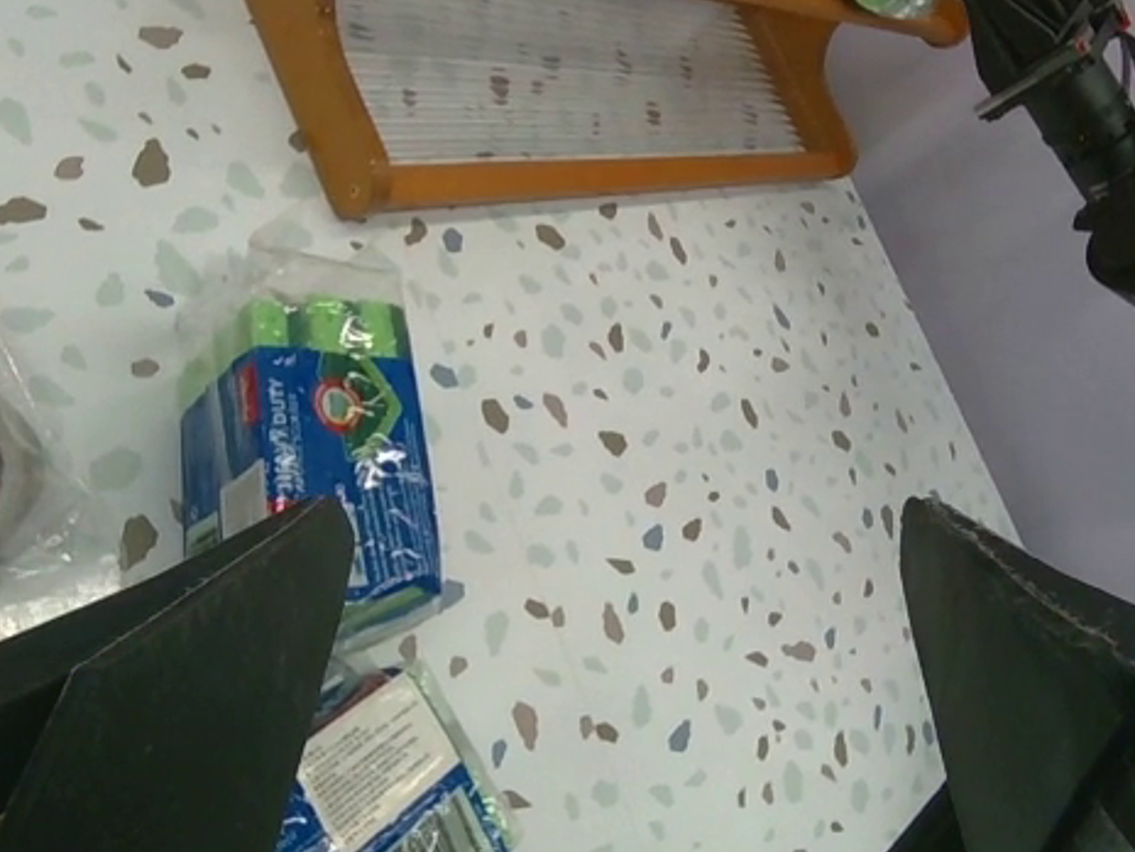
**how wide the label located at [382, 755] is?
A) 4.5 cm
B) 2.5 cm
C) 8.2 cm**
A

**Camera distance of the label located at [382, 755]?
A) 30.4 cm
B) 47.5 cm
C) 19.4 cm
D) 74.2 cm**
A

